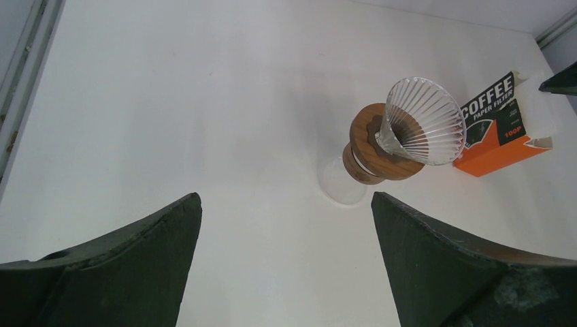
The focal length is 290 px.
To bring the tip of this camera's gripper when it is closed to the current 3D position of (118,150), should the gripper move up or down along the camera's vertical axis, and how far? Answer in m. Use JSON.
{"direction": "up", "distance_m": 0.037}

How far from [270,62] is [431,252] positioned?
1.653ft

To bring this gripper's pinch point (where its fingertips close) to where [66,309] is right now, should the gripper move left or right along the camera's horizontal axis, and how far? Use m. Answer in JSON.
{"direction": "left", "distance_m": 0.045}

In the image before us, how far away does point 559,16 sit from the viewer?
2.515 feet

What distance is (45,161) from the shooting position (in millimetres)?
379

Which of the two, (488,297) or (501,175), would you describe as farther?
(501,175)

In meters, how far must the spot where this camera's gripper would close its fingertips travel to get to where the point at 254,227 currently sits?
0.274

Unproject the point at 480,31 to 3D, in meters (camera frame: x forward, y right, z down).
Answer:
(0.748, 0.491, -0.343)

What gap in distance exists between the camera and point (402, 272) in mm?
111

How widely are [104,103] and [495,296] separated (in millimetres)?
501

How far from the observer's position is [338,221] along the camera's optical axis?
444mm

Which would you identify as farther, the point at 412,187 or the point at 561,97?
the point at 561,97

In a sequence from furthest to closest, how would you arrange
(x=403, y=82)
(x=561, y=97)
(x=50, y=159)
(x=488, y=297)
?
(x=561, y=97), (x=50, y=159), (x=403, y=82), (x=488, y=297)

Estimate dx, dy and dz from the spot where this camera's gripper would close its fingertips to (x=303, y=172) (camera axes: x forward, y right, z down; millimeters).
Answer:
(314, 23, -6)

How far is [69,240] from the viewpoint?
351mm

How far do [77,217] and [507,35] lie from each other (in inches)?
40.40

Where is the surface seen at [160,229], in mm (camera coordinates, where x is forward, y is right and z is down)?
(101, -45, 22)

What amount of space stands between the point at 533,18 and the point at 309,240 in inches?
33.87

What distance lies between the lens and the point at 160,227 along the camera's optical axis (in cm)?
10.1

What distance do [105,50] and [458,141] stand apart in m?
0.525

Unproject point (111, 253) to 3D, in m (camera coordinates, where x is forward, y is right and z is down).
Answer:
(0.075, -0.046, 0.023)

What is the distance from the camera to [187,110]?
1.502 feet

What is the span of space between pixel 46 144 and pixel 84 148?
0.148 feet

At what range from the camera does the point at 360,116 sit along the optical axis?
1.143ft

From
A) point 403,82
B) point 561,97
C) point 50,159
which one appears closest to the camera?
point 403,82

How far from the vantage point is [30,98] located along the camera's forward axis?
1.339 feet

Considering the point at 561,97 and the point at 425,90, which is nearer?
the point at 425,90
